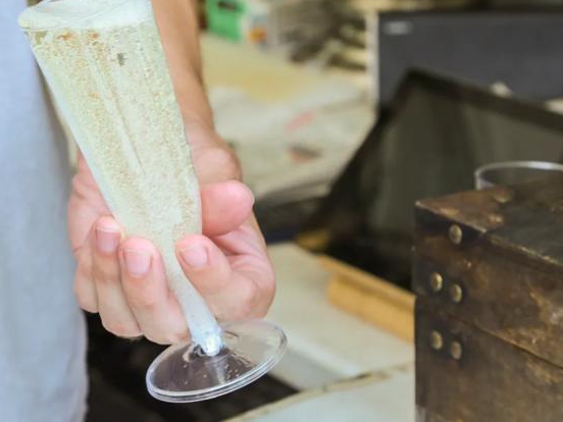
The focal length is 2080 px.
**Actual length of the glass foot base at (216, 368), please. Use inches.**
About 2.4 in

